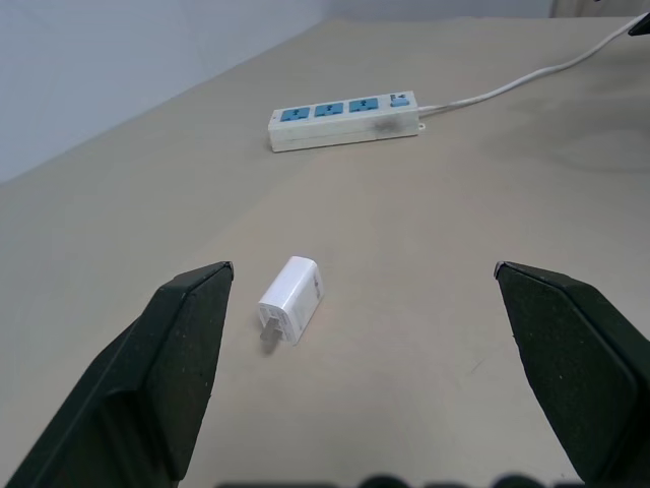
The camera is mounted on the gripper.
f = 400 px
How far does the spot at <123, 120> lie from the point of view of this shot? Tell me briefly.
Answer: From the lens, the spot at <123, 120> is about 0.648 metres away.
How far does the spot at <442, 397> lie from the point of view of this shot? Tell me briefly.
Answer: From the lens, the spot at <442, 397> is about 0.215 metres away.
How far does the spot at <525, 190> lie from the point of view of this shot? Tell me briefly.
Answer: From the lens, the spot at <525, 190> is about 0.339 metres away.
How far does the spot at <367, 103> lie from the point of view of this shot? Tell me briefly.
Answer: From the lens, the spot at <367, 103> is about 0.456 metres away.
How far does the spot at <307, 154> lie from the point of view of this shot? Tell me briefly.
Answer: From the lens, the spot at <307, 154> is about 0.452 metres away.
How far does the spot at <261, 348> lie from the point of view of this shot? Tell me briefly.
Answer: From the lens, the spot at <261, 348> is about 0.258 metres away.
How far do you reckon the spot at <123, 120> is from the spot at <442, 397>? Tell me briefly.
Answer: distance from the spot at <123, 120> to the spot at <442, 397> is roughly 0.652 metres
